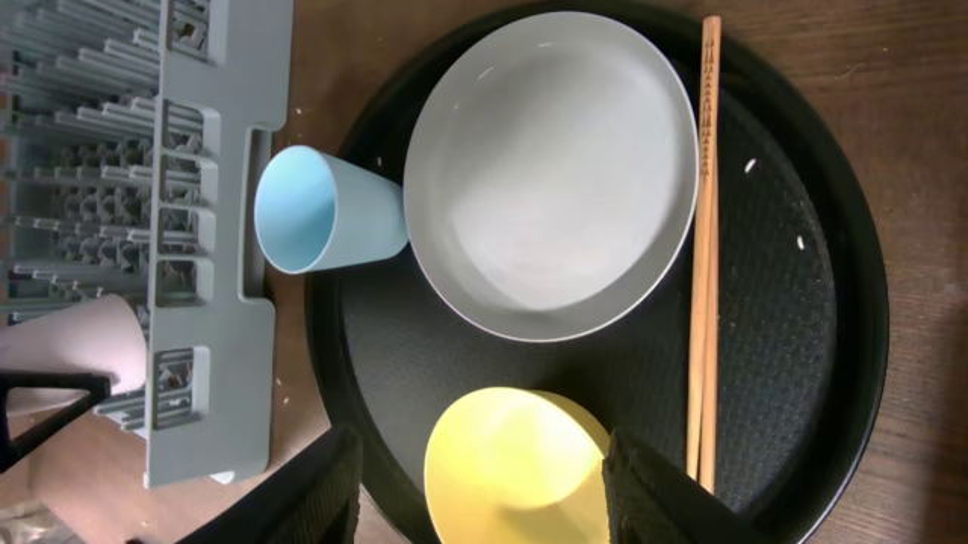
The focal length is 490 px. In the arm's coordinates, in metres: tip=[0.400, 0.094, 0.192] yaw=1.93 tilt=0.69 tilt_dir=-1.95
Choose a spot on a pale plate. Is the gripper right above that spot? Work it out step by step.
Pale plate: pixel (552, 173)
Going straight down, the gripper lands at: (670, 342)
Error right in the image ≈ -0.068 m
Error up in the image ≈ 0.097 m
Image right, in the arm's axes = (cos(yaw), sin(yaw)) = (cos(1.93), sin(1.93)) = (-0.352, 0.936)
Image up, in the arm's axes = (-sin(yaw), cos(yaw)) = (-0.936, -0.352)
Move = error right × image right + error up × image up = -0.068 × (-0.352, 0.936) + 0.097 × (-0.936, -0.352) = (-0.067, -0.098) m
Goal = tip + move = (0.400, 0.094) + (-0.067, -0.098) = (0.333, -0.004) m
Distance to move = √((-0.067)² + (-0.098)²) = 0.119 m
Lined up (within 0.02 m)? 0.119 ≥ 0.02, so no
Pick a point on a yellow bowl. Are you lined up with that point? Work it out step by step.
Yellow bowl: pixel (519, 443)
Going straight down, the gripper lands at: (670, 342)
Error right in the image ≈ -0.085 m
Error up in the image ≈ -0.066 m
Image right, in the arm's axes = (cos(yaw), sin(yaw)) = (cos(1.93), sin(1.93)) = (-0.352, 0.936)
Image up, in the arm's axes = (-sin(yaw), cos(yaw)) = (-0.936, -0.352)
Move = error right × image right + error up × image up = -0.085 × (-0.352, 0.936) + (-0.066) × (-0.936, -0.352) = (0.092, -0.056) m
Goal = tip + move = (0.400, 0.094) + (0.092, -0.056) = (0.492, 0.038) m
Distance to move = √(0.092² + (-0.056)²) = 0.108 m
Lined up (within 0.02 m)? 0.108 ≥ 0.02, so no
